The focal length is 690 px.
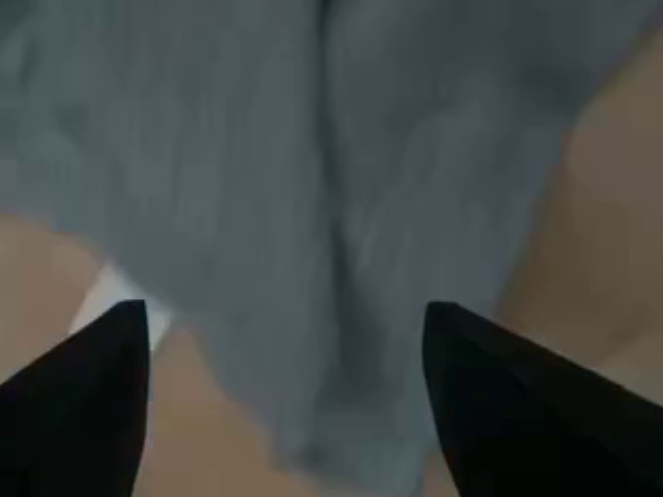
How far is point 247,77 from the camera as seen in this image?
20.4 cm

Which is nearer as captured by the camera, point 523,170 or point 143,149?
point 523,170

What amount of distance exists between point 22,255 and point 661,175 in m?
0.220

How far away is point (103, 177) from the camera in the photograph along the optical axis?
241 mm

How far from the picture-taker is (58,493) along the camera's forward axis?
0.207ft

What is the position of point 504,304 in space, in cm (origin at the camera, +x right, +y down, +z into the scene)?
(4.5, 1.5, 19.4)

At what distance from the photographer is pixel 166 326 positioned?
238 mm

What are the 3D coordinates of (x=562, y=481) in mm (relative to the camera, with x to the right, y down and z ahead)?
(23, 23, 75)

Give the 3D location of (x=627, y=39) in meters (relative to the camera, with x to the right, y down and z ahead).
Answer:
(0.069, -0.050, 0.173)

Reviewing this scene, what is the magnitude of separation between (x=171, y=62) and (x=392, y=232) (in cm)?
9.2

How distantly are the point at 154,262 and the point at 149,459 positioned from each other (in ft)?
0.240

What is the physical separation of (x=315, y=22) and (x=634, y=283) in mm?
104

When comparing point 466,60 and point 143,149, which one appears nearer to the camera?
point 466,60

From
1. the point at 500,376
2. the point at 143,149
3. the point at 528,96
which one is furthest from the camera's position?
the point at 143,149

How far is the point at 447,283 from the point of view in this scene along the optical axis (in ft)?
0.648

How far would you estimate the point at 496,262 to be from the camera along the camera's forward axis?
0.192 metres

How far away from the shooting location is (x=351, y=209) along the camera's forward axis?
0.202 metres

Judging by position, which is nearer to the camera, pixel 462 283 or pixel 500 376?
pixel 500 376

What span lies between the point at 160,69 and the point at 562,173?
0.419ft

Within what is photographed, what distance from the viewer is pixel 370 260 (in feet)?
0.667

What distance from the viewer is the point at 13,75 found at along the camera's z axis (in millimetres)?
254

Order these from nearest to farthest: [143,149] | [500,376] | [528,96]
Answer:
[500,376] → [528,96] → [143,149]

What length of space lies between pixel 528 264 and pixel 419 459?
64mm
